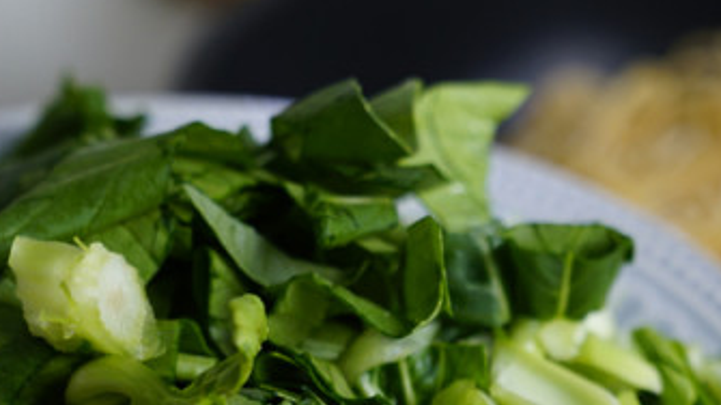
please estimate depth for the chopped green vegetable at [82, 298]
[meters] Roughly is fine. 0.37 m
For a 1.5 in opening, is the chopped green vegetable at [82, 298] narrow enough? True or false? true
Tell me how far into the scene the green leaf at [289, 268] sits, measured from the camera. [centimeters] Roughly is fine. 39 cm
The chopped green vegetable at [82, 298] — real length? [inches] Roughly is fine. 1 in
